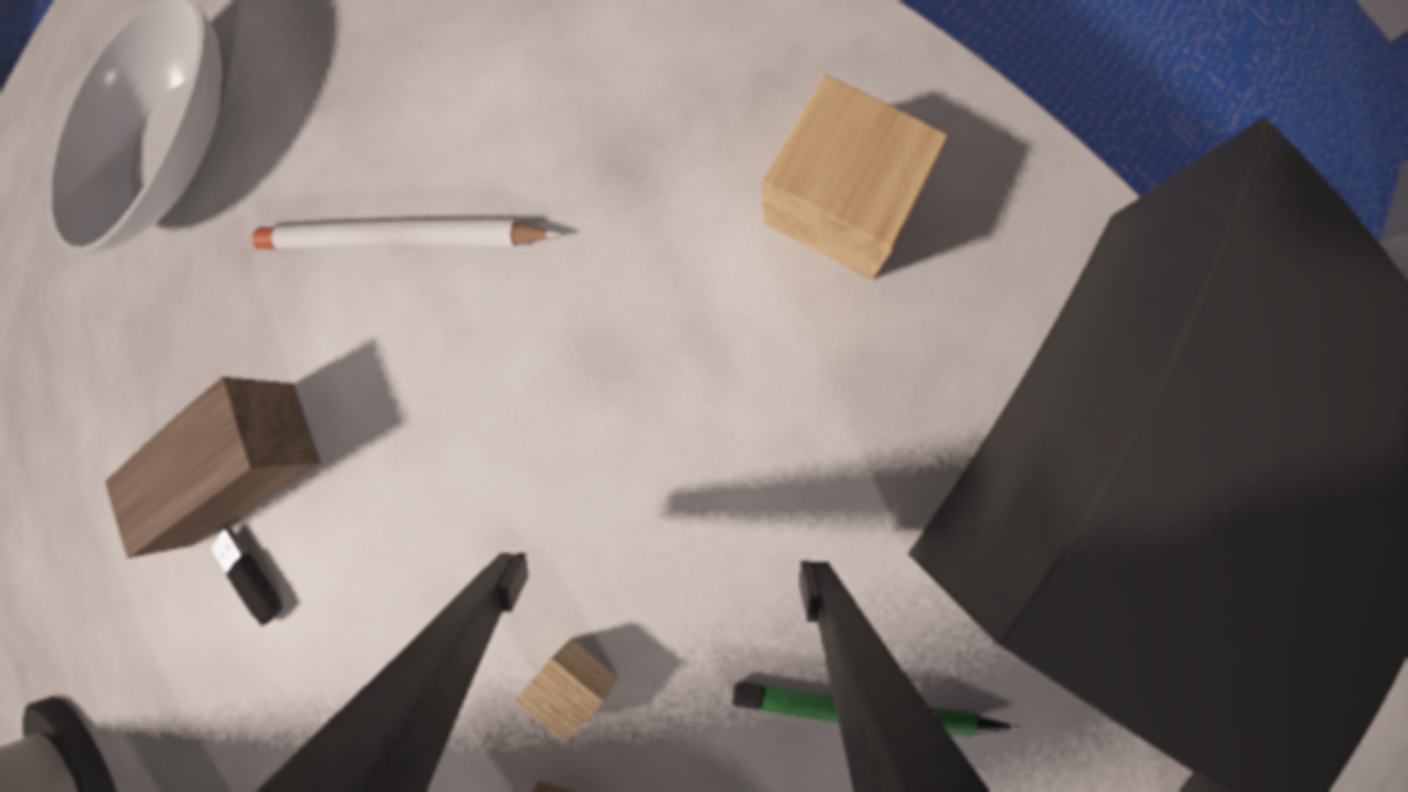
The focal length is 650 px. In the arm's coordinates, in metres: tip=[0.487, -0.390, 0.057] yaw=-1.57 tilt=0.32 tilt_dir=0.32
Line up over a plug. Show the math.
Plug: pixel (247, 579)
Spot straight below the gripper: (678, 547)
Gap right in the picture ≈ -0.153 m
Gap up in the picture ≈ -0.025 m
Picture right, in the arm's axes = (cos(yaw), sin(yaw)) = (cos(-1.57), sin(-1.57)) = (0.001, -1.000)
Picture up, in the arm's axes = (-sin(yaw), cos(yaw)) = (1.000, 0.001)
Move = gap right × picture right + gap up × picture up = -0.153 × (0.001, -1.000) + (-0.025) × (1.000, 0.001) = (-0.025, 0.153) m
New position = tip + move = (0.487, -0.390) + (-0.025, 0.153) = (0.462, -0.237) m
Distance to move = √((-0.025)² + 0.153²) = 0.155 m
Lined up to begin with (within 0.02 m)? 0.155 ≥ 0.02, so no
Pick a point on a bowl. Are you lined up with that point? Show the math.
Bowl: pixel (135, 128)
Spot straight below the gripper: (678, 547)
Gap right in the picture ≈ -0.265 m
Gap up in the picture ≈ 0.164 m
Picture right, in the arm's axes = (cos(yaw), sin(yaw)) = (cos(-1.57), sin(-1.57)) = (0.001, -1.000)
Picture up, in the arm's axes = (-sin(yaw), cos(yaw)) = (1.000, 0.001)
Move = gap right × picture right + gap up × picture up = -0.265 × (0.001, -1.000) + 0.164 × (1.000, 0.001) = (0.164, 0.265) m
New position = tip + move = (0.487, -0.390) + (0.164, 0.265) = (0.651, -0.125) m
Distance to move = √(0.164² + 0.265²) = 0.312 m
Lined up (within 0.02 m)? 0.312 ≥ 0.02, so no
